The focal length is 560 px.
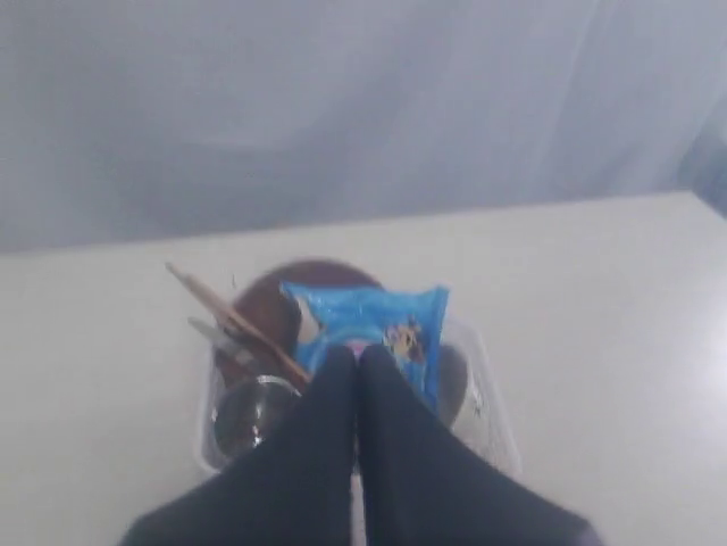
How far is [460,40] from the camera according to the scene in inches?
28.88

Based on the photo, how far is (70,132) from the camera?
0.675 metres

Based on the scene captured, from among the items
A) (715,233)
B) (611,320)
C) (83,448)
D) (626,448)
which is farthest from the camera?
(715,233)

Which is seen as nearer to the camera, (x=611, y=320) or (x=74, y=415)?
(x=74, y=415)

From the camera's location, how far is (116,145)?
70.7 cm

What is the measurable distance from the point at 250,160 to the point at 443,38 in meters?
0.304

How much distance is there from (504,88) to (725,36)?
14.69 inches

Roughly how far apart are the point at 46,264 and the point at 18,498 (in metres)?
0.251

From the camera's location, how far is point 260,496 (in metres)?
0.061

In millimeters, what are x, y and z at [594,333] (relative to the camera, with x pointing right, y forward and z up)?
(269, 650, -99)

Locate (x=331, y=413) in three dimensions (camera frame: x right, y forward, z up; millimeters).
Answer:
(-5, 85, -25)

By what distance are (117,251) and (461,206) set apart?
54.3cm

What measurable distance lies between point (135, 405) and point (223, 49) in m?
0.414

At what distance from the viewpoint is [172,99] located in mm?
690

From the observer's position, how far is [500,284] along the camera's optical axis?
0.688 metres

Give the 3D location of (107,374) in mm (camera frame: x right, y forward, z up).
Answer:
(-222, 492, -111)

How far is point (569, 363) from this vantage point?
60.2cm

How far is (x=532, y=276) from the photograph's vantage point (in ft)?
2.340

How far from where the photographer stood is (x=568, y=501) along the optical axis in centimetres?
47.0

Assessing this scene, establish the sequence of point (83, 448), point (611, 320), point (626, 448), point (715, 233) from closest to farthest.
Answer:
point (83, 448)
point (626, 448)
point (611, 320)
point (715, 233)

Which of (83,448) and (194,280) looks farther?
(194,280)

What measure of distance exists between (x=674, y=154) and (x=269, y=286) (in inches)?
33.42

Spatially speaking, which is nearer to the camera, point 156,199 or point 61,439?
point 61,439
